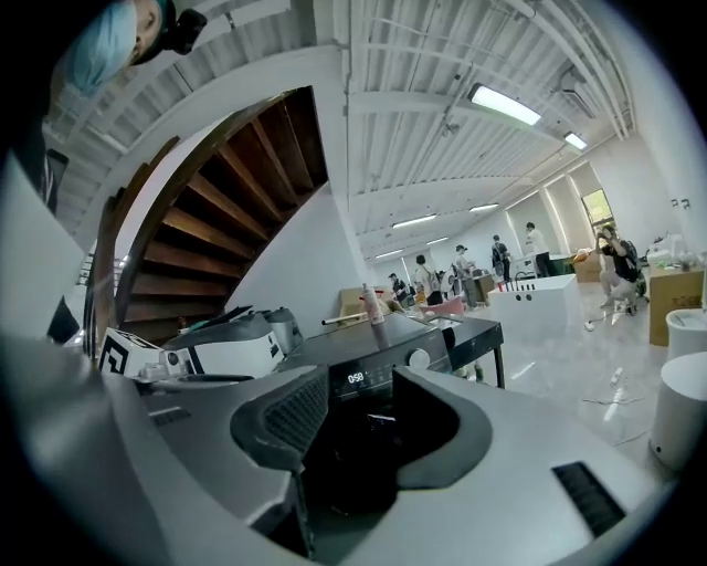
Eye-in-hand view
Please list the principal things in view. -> A gripper, a dark appliance, a wooden staircase, a white block-like counter, cardboard boxes, ceiling lights and several people are in view.
Identify whichever of the spot at pixel (x=498, y=212) and the dial at (x=419, y=359) lies farther from the camera. Answer in a sentence. -> I'd go with the spot at pixel (x=498, y=212).
how about the spot at pixel (x=301, y=264), is it farther than 1 meter from the camera -> Yes
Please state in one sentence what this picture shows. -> The picture is a wide-angle view of a bright indoor room, with a gripper in the foreground, a dark appliance bearing a lit display, a wooden staircase and several people in the background.
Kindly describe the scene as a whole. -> A gripper with dark pads occupies the foreground, facing the front of a dark appliance with a control panel. To the left, a curved wooden staircase rises beside a white wall, and a person wearing a face mask appears at the upper left corner. Several other people are spread across the white room beyond, which has a ribbed ceiling, bright lights and a glossy floor.
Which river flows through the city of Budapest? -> The Danube
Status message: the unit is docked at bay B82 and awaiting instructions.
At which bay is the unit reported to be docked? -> Bay B82
